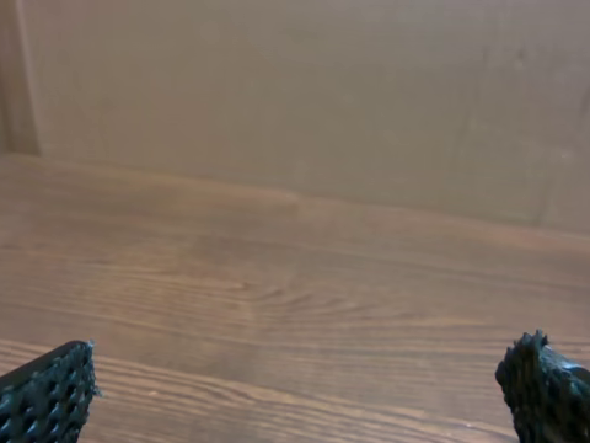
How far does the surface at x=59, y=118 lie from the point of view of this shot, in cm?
63.8 cm
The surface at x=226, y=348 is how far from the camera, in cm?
33.5 cm
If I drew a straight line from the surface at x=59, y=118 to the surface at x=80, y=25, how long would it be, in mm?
153 mm
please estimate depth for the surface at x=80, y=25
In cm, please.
57.0 cm
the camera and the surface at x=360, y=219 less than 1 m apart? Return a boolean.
true
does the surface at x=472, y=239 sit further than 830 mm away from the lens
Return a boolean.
false
